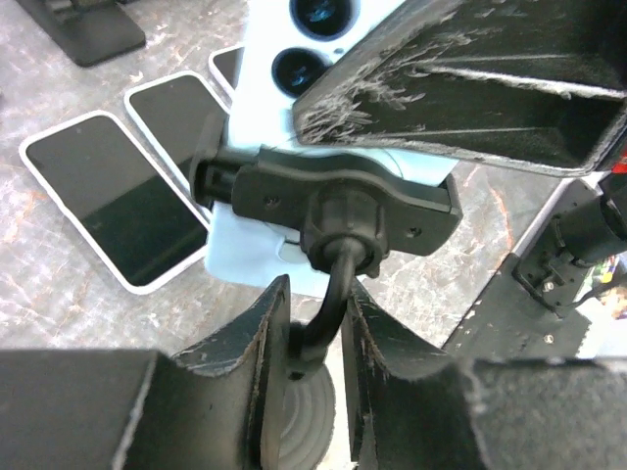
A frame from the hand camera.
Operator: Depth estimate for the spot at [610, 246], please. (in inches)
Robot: 15.1
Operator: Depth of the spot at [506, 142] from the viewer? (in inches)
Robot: 4.1
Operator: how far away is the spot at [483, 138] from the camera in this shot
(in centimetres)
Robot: 10.6
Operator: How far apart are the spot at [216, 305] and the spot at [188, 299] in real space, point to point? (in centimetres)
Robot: 2.1
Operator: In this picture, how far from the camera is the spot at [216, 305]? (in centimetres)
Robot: 29.4
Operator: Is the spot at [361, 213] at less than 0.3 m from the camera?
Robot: yes
